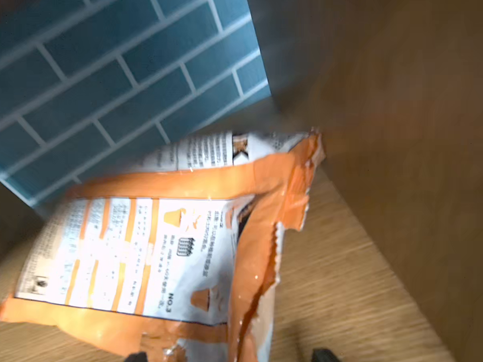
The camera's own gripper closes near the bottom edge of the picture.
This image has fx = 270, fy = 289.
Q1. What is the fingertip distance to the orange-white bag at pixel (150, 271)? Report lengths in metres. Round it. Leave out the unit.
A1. 0.06

